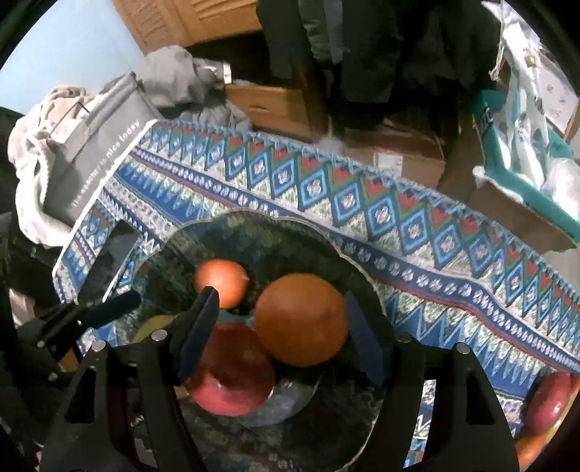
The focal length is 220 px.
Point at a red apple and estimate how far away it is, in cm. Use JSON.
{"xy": [232, 370], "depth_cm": 12.1}
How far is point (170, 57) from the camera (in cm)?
45.0
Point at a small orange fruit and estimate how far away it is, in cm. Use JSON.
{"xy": [220, 282], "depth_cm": 17.7}
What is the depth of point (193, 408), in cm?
16.1
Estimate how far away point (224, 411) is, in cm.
11.2
